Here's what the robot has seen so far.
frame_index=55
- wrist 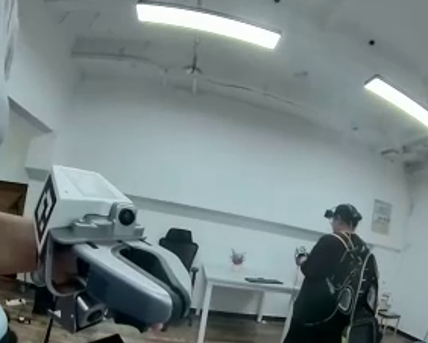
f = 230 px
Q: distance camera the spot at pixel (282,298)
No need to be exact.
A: Around 2.7 meters
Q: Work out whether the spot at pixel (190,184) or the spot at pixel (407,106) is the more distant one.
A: The spot at pixel (190,184)
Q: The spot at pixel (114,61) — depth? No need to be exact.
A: Around 2.8 meters
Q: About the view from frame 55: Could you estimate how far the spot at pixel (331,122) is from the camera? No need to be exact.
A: Around 3.1 meters
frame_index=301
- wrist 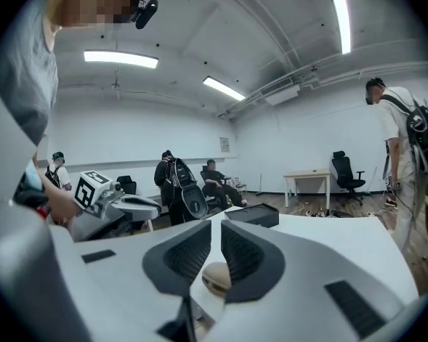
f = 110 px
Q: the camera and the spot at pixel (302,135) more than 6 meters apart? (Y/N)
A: N
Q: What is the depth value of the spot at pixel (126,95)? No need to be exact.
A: Around 1.8 meters
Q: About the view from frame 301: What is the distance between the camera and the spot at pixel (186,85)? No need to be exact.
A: Around 2.2 meters
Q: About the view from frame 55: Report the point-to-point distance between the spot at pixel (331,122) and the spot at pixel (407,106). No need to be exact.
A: Around 1.2 meters
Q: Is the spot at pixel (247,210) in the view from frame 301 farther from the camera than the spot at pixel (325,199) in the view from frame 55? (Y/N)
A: N
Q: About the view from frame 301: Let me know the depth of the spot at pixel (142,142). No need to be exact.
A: Around 2.2 meters
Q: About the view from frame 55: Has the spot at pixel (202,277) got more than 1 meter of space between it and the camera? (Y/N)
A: Y
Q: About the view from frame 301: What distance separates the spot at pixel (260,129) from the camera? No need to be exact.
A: Around 3.3 meters
